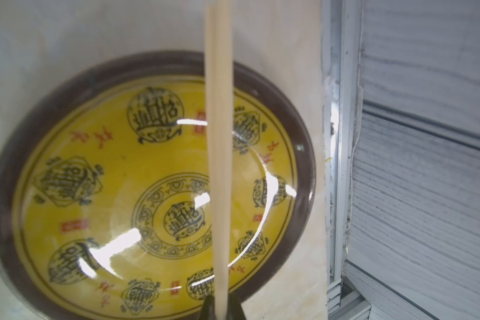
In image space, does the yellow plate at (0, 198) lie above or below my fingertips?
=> above
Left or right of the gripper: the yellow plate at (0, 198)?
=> left
